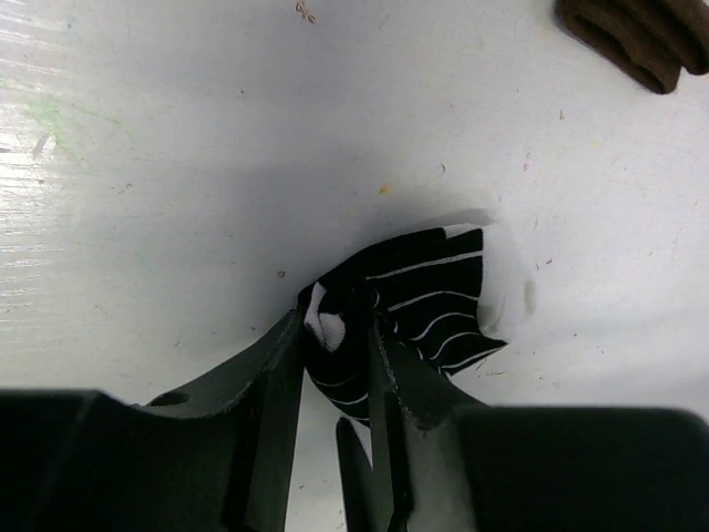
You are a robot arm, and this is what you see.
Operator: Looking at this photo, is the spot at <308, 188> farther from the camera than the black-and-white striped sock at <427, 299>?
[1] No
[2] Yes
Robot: [1]
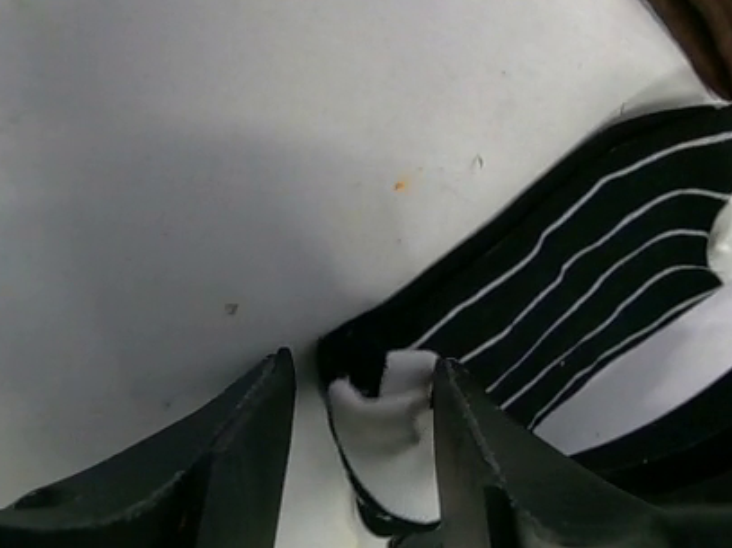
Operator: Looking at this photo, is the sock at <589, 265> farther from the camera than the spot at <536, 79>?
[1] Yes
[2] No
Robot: [1]
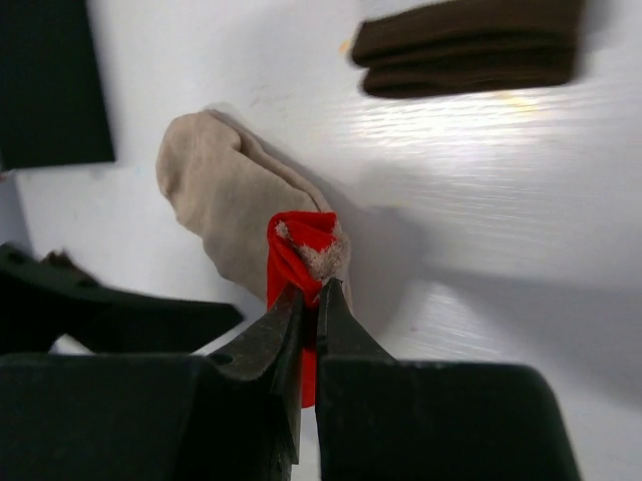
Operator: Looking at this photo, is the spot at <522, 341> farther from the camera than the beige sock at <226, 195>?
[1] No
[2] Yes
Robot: [1]
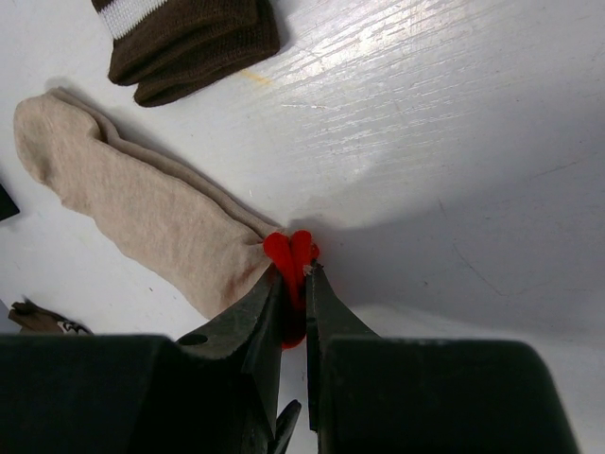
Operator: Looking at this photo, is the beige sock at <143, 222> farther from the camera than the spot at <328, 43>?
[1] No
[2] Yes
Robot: [2]
